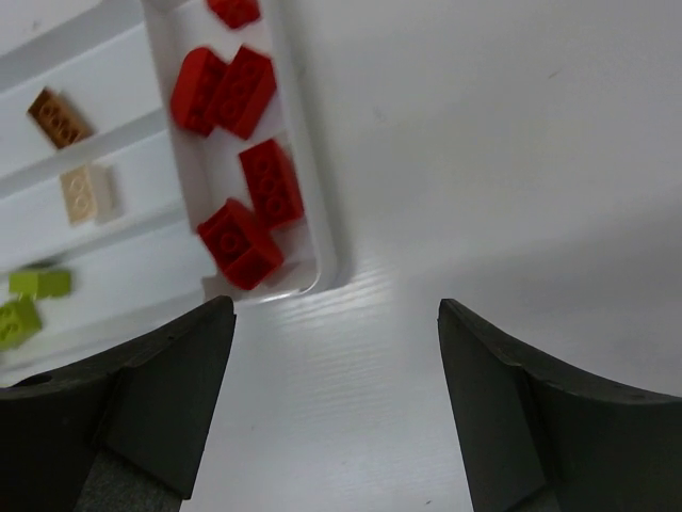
From the viewpoint of someone looking back toward the camera, is the yellow-green lego at pixel <36, 283> left of the red lego at pixel <203, 69>?
A. yes
B. no
B
Sweeping the gripper from the image's left edge toward its right edge, which object does it meet first, the yellow-green lego at pixel <36, 283> or the red lego at pixel <203, 69>?
A. the red lego
B. the yellow-green lego
B
Which of the yellow-green lego at pixel <36, 283> or the red lego at pixel <203, 69> sits with a smaller gap to the image's lower border?
A. the yellow-green lego
B. the red lego
A
A curtain is raised over the photo from its bottom edge. Which of the yellow-green lego at pixel <36, 283> or the red lego at pixel <203, 69> gets covered first?
A. the yellow-green lego
B. the red lego
A
